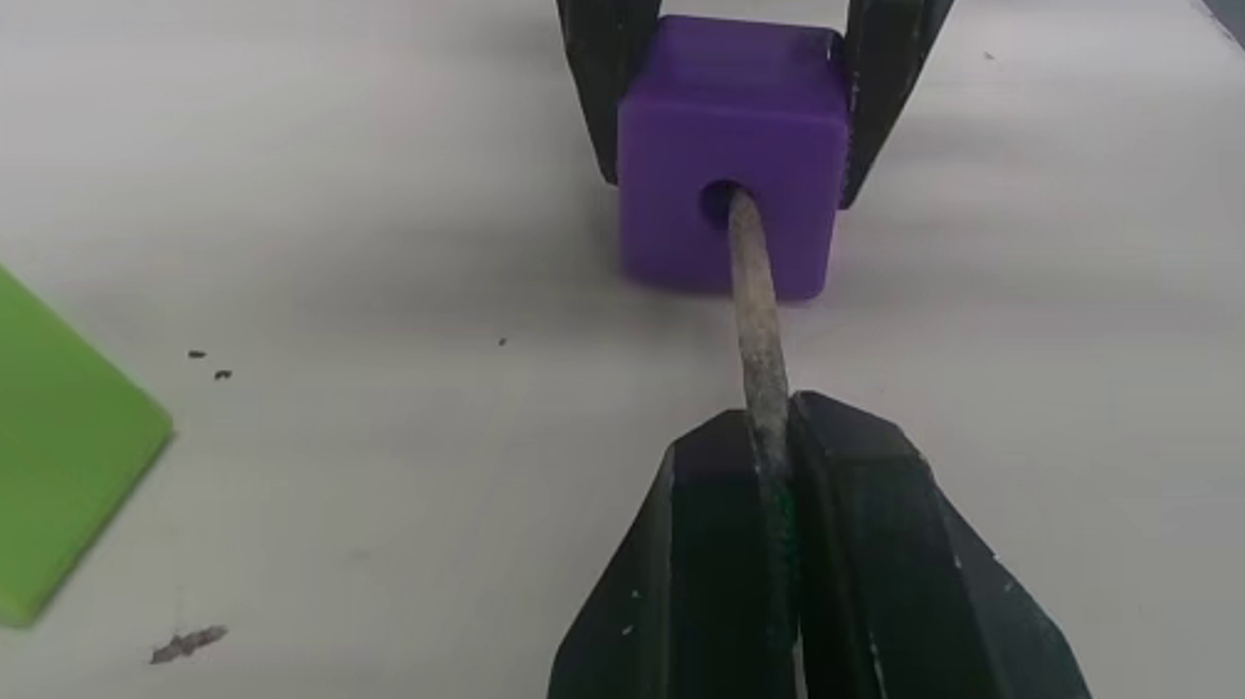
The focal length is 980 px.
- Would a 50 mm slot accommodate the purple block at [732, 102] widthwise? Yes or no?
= Yes.
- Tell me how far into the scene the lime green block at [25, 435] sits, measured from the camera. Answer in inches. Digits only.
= 4.0
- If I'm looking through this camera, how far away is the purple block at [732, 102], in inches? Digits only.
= 4.8
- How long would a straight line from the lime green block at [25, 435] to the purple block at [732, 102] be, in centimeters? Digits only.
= 8.9
